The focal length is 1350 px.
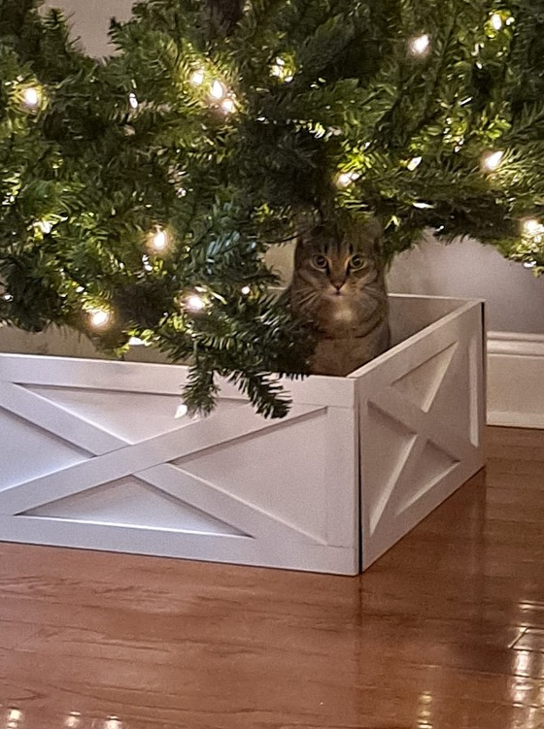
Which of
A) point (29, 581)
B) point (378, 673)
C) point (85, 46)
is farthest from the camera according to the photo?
point (85, 46)

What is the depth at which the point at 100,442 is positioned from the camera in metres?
2.30

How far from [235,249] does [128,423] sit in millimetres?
580

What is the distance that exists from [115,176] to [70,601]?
0.66 metres

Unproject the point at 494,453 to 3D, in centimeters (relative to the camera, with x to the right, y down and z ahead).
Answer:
(47, 19, 285)

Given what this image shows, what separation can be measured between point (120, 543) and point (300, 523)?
0.32 m

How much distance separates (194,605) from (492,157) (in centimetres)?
81

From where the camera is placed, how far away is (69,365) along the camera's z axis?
230 centimetres

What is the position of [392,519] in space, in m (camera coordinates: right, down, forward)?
(0.21, 0.26, 2.31)

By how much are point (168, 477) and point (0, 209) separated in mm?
531

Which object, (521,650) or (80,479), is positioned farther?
(80,479)

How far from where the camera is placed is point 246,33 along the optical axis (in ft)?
6.40

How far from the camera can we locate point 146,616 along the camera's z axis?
204 centimetres

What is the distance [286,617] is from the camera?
6.65 feet

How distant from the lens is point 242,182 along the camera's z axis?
1.91m

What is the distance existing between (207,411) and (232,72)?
1.63 feet

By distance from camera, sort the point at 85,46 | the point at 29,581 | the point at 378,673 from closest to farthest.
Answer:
the point at 378,673 < the point at 29,581 < the point at 85,46

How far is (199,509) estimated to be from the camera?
2.26 metres

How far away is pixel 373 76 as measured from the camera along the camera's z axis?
1.95 m

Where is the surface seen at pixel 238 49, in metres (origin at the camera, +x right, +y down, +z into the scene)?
(-0.05, -0.46, 1.95)

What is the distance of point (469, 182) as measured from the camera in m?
1.94

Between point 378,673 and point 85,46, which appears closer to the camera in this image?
point 378,673

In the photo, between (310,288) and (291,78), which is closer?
(291,78)
